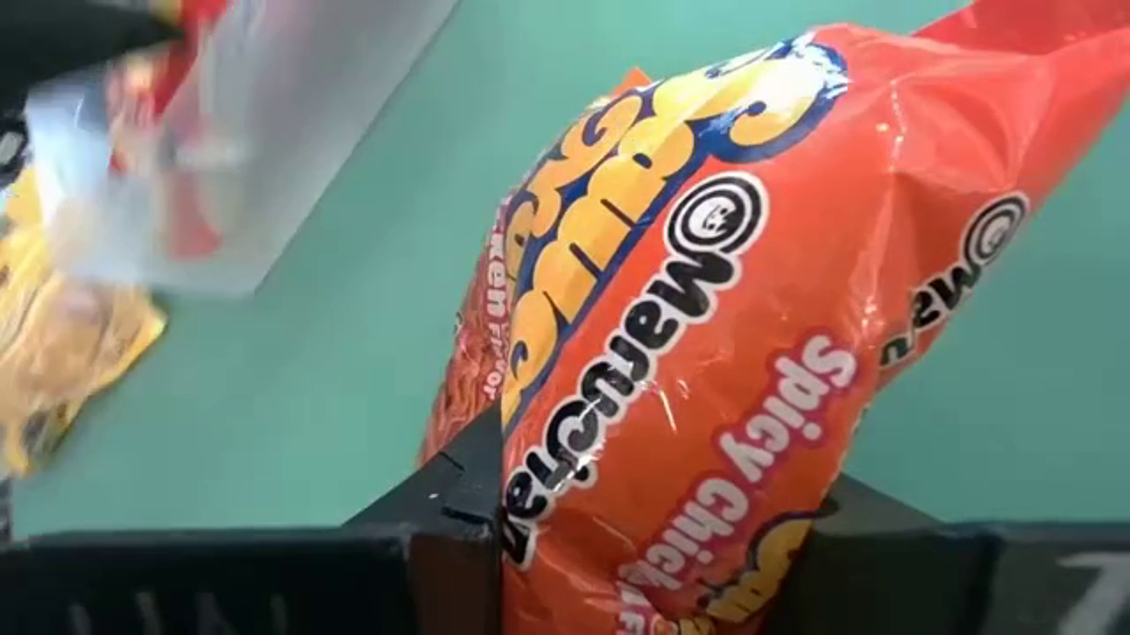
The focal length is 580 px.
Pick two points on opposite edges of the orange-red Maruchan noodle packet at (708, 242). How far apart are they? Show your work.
Real size ≈ 5.5 cm
Edge pixels: (562, 140), (895, 372)
Size in the image = √((895 - 562)² + (372 - 140)²) = 406 px
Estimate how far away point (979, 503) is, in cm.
11.0
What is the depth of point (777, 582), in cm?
6.4
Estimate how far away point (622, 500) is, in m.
0.063
